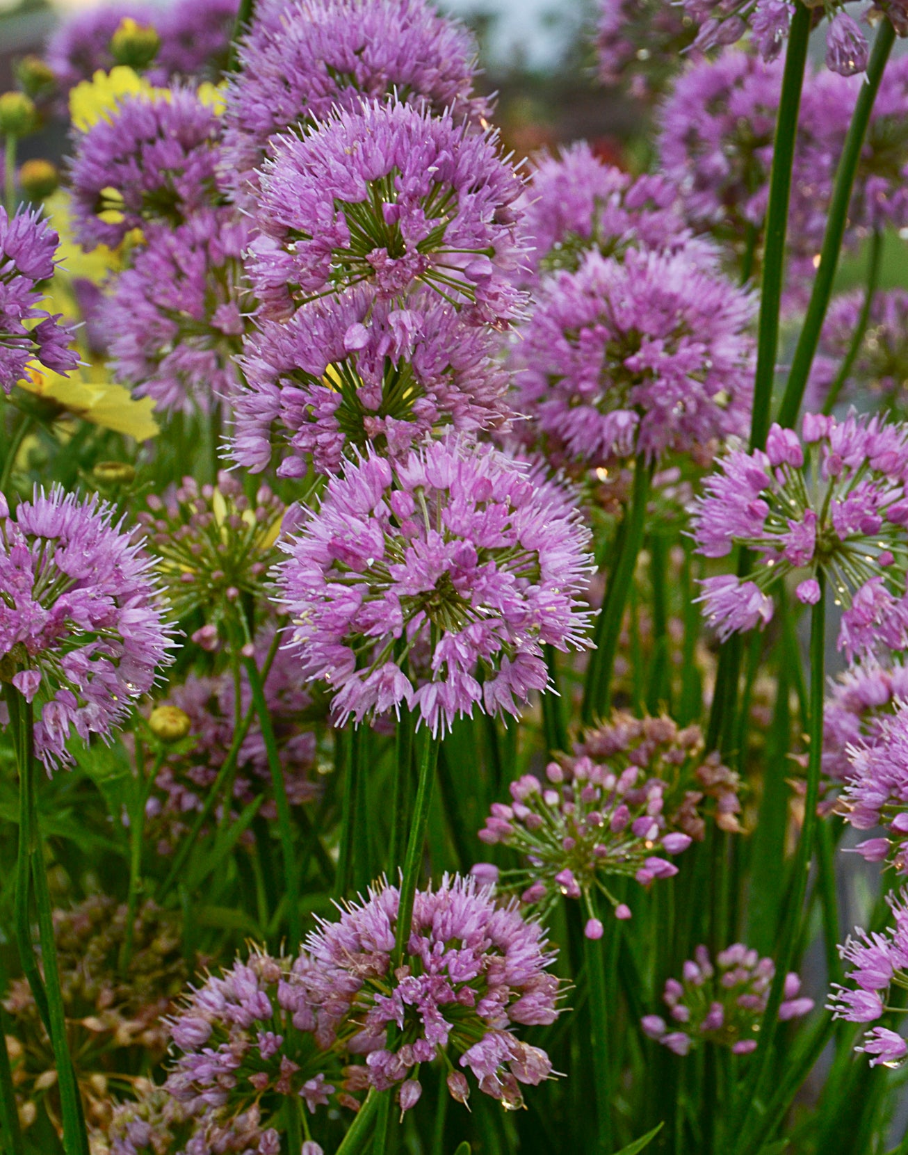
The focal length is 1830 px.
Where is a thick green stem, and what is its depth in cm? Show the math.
Position in the image: (834, 228)
Endpoints: (785, 425), (886, 20)
Apparent span = sqrt((886 - 785)^2 + (425 - 20)^2) = 417 px
Real span: about 8.6 cm
Distance = focal length * real span / apparent span = 1830 * 8.6 / 417 = 37.7 cm
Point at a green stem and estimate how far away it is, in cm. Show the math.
Position in the image: (801, 847)
Endpoints: (740, 1128), (824, 574)
Apparent span = sqrt((824 - 740)^2 + (1128 - 574)^2) = 560 px
Real span: about 10.4 cm
Distance = focal length * real span / apparent span = 1830 * 10.4 / 560 = 34.0 cm
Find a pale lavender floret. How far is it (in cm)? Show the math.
Position in the image: (436, 581)
Endpoints: (289, 637), (587, 532)
Apparent span = sqrt((587 - 289)^2 + (637 - 532)^2) = 316 px
Real span: about 5.1 cm
Distance = focal length * real span / apparent span = 1830 * 5.1 / 316 = 29.5 cm
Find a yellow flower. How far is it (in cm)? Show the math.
Position in the image: (95, 402)
Endpoints: (26, 377), (158, 427)
Apparent span = sqrt((158 - 26)^2 + (427 - 377)^2) = 141 px
Real span: about 3.2 cm
Distance = focal length * real span / apparent span = 1830 * 3.2 / 141 = 41.5 cm
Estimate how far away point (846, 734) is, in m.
0.383
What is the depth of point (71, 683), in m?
0.305
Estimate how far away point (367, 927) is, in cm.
31.2
